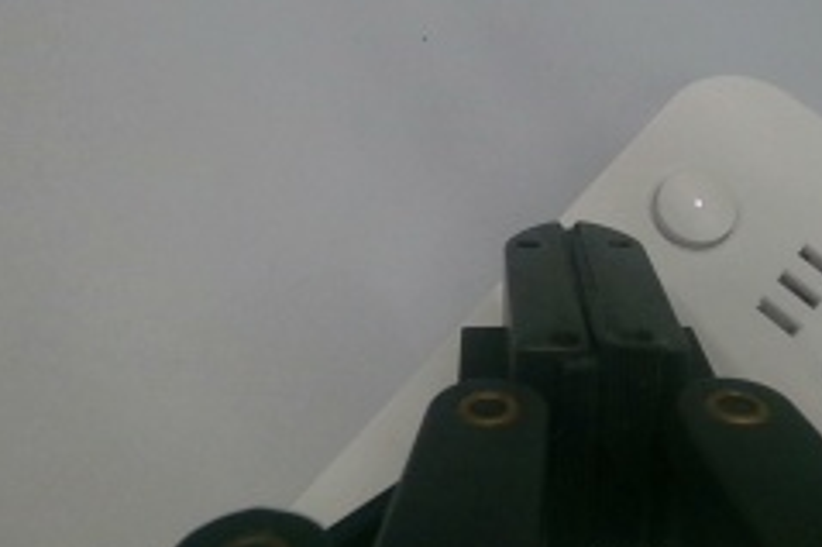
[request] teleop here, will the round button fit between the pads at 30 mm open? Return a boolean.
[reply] True
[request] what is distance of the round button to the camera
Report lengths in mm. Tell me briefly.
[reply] Around 129 mm.
